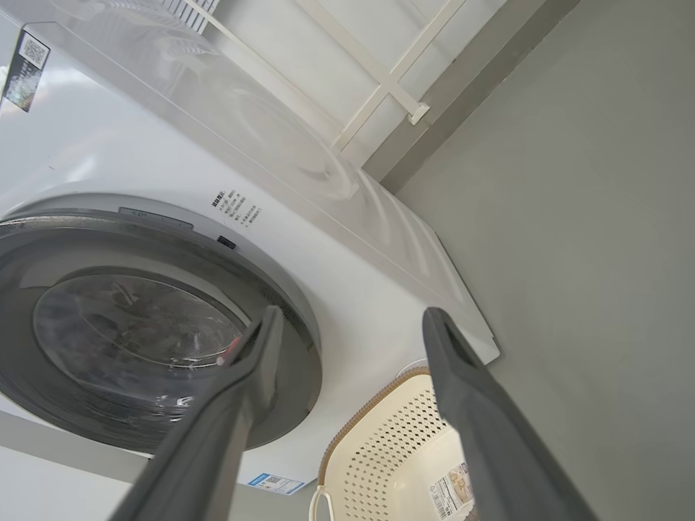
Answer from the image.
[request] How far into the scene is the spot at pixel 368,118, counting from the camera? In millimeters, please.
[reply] 1415 mm
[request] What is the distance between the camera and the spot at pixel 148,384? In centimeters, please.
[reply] 61.4 cm
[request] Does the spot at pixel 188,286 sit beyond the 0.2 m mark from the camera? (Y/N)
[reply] Y
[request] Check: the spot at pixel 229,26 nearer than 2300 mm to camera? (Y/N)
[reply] Y
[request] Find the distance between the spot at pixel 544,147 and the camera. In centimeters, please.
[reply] 82.3 cm
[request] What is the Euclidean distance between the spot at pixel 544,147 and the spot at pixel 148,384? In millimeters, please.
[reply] 955 mm
